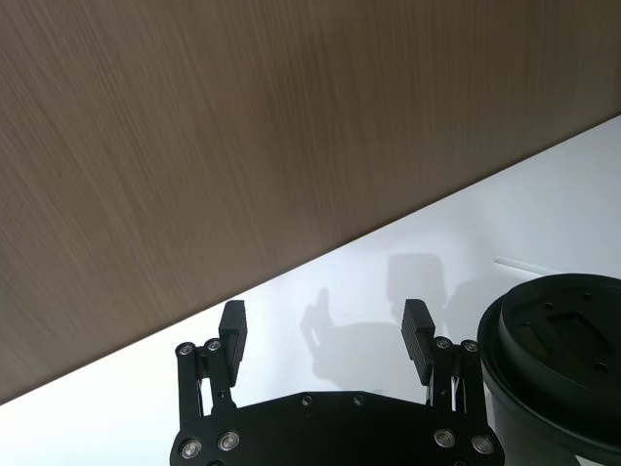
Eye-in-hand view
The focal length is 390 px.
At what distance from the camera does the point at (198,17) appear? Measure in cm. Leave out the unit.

29.5

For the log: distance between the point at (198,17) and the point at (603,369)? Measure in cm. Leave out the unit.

32.9

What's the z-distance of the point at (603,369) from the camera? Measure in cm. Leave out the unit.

13.4

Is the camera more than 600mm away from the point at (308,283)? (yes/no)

no

